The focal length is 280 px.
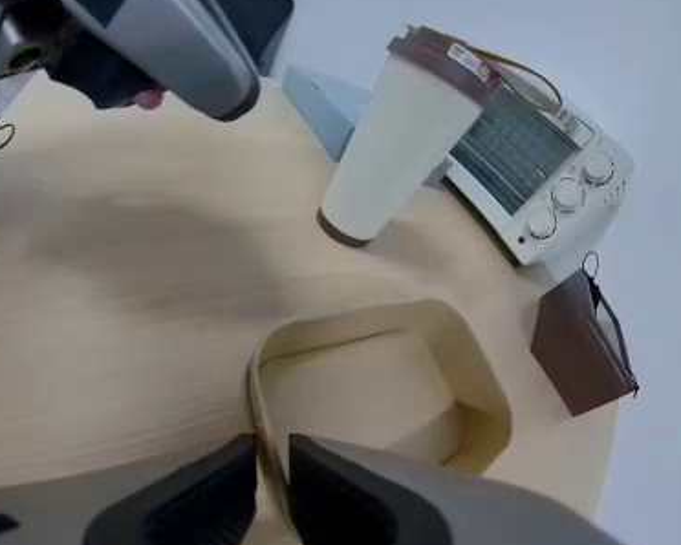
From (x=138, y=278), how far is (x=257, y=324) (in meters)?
0.090

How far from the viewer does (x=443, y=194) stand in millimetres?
537

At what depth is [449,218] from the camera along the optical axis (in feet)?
1.555

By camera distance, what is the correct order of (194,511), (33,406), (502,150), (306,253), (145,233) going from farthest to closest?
(502,150) > (306,253) > (145,233) > (33,406) > (194,511)

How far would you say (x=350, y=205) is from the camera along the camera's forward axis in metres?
0.256

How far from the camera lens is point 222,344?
159 mm

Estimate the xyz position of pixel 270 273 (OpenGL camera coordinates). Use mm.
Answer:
(-56, 0, -215)

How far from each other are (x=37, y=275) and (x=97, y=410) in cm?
10.7

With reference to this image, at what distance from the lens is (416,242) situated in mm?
362

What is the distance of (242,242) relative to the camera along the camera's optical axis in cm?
22.1

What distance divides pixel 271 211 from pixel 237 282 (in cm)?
9.9

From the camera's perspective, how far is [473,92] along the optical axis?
0.172 metres

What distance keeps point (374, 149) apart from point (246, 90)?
147 millimetres

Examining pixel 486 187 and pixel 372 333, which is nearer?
pixel 372 333

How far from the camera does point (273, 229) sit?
249 mm

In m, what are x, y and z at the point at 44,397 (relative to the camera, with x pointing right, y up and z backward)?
(-0.154, -0.065, -0.084)
